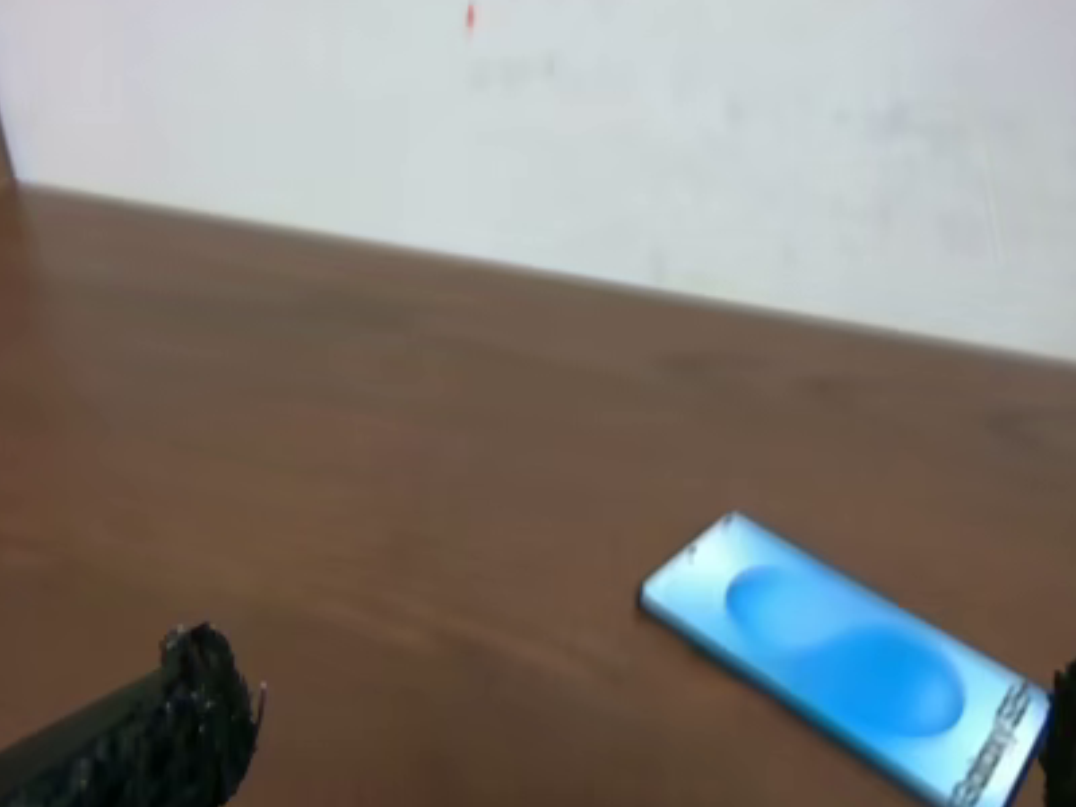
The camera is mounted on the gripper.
From one end to the other, the phone is roughly 15.6 cm.
From the lens, the phone is about 33.9 cm away.
